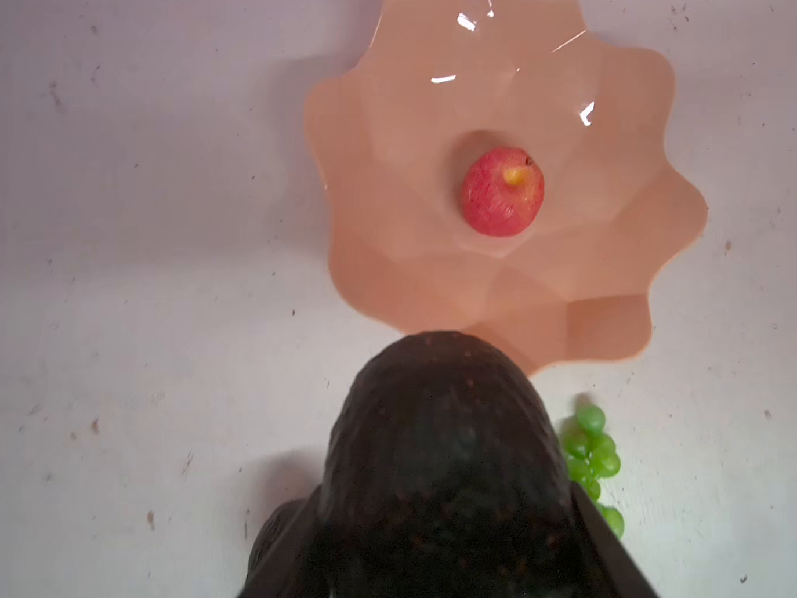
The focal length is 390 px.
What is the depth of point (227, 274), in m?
0.264
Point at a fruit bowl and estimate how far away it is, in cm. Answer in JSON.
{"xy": [478, 73], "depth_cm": 29.3}
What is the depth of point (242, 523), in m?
0.250
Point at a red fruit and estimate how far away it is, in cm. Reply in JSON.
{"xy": [505, 185], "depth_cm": 26.0}
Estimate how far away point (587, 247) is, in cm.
30.2
